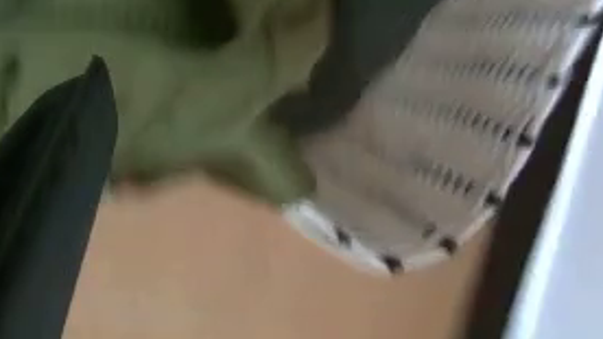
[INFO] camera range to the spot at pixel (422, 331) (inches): 36
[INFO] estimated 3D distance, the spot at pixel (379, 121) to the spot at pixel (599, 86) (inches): 20
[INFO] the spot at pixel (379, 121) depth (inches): 18
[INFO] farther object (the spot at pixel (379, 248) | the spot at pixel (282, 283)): spot at pixel (282, 283)
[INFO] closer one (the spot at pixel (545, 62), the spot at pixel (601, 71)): spot at pixel (545, 62)
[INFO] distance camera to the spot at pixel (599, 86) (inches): 33
